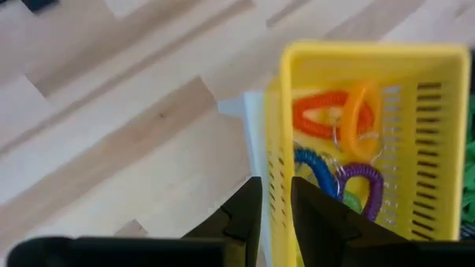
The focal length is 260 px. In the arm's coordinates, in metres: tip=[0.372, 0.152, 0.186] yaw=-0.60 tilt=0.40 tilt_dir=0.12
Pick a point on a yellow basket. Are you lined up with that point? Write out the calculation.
Yellow basket: pixel (438, 76)
Where the gripper would land: (209, 142)
Error right in the image ≈ 0.115 m
Error up in the image ≈ 0.055 m
Image right, in the arm's axes = (cos(yaw), sin(yaw)) = (cos(-0.60), sin(-0.60)) = (0.825, -0.565)
Image up, in the arm's axes = (-sin(yaw), cos(yaw)) = (0.565, 0.825)
Move = error right × image right + error up × image up = 0.115 × (0.825, -0.565) + 0.055 × (0.565, 0.825) = (0.126, -0.020) m
Goal = tip + move = (0.372, 0.152) + (0.126, -0.020) = (0.498, 0.132) m
Distance to move = √(0.126² + (-0.020)²) = 0.128 m
Lined up (within 0.02 m)? 0.128 ≥ 0.02, so no
